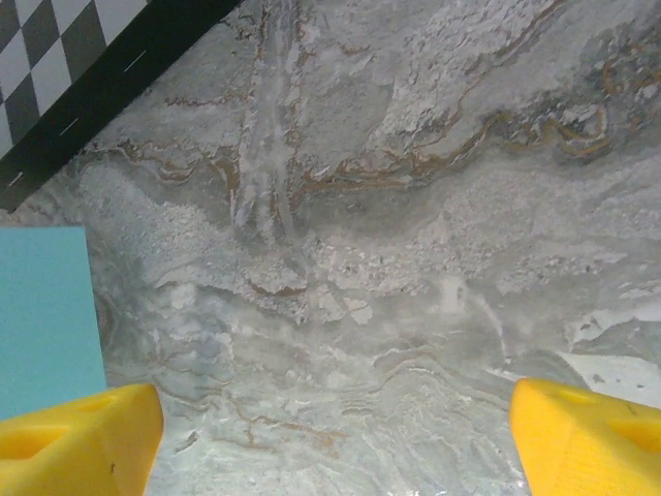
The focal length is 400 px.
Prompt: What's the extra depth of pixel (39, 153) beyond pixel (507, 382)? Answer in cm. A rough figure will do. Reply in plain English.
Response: Behind pixel (507, 382), at a greater camera distance, sits pixel (39, 153), by 14 centimetres.

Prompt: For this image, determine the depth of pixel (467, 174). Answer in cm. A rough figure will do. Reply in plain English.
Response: Looking through the camera, pixel (467, 174) is about 18 centimetres away.

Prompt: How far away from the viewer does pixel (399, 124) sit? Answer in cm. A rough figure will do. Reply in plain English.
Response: Looking through the camera, pixel (399, 124) is about 20 centimetres away.

